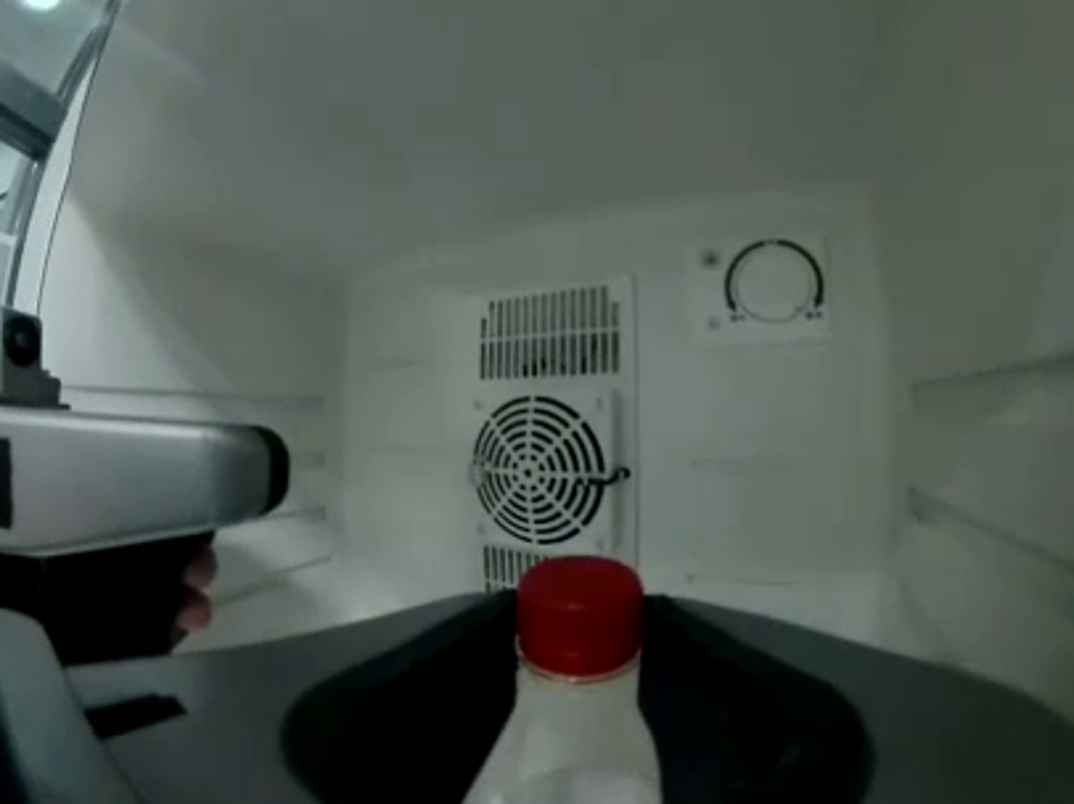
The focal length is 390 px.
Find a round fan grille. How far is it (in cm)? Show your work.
Position in the image: (540, 474)
Edge pixels: (519, 397), (559, 539)
Size in pixels = √((559 - 519)² + (539 - 397)²) = 148 px
Real size ≈ 8.0 cm
Depth = focal length · real size / size in pixels = 390 · 8.0 / 148 = 21.1 cm
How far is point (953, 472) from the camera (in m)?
0.10
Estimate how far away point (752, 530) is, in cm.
17.0
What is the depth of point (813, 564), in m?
0.16
